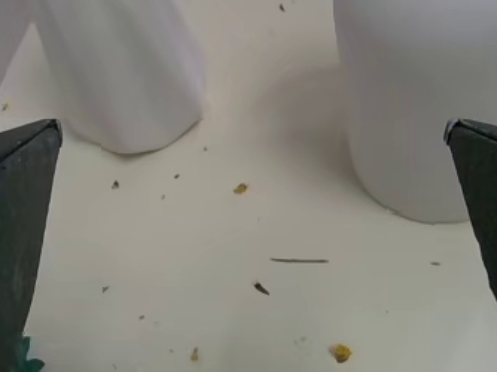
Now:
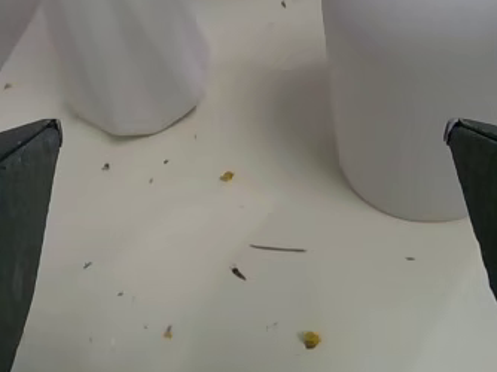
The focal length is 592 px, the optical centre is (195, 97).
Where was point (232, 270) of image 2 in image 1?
[254, 285]
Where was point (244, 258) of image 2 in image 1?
[266, 272]
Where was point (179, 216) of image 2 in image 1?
[194, 233]
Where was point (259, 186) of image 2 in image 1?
[274, 197]
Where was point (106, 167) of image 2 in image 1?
[115, 185]
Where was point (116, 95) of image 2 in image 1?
[122, 113]
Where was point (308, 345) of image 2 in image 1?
[339, 359]
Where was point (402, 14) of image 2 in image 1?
[419, 22]
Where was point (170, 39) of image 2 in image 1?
[173, 52]
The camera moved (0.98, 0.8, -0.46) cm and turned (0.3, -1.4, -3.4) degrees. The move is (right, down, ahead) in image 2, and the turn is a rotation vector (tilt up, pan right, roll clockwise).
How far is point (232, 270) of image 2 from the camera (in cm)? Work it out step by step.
Same point in image 1: (254, 285)
Lens distortion: small
With the camera's turn undone = (254, 285) rotated by (-0.3, 1.4, 3.4) degrees = (257, 293)
Shift in x = 257 - 232 = 25 px
Pixels from centre = 257 - 195 = 62 px
Depth = (focal length * move right - pixels from centre * move ahead) / shift = (592 * 0.98 - 62 * (-0.46)) / 25 = (580.16 - (-28.52)) / 25 = 608.68 / 25 = 24.3 cm
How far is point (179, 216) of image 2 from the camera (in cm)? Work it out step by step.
Same point in image 1: (194, 233)
Lens distortion: small
With the camera's turn undone = (194, 233) rotated by (-0.3, 1.4, 3.4) degrees = (200, 236)
Shift in x = 200 - 179 = 21 px
Pixels from centre = 200 - 195 = 5 px
Depth = (focal length * move right - pixels from centre * move ahead) / shift = (592 * 0.98 - 5 * (-0.46)) / 21 = (580.16 - (-2.3)) / 21 = 582.46 / 21 = 27.7 cm
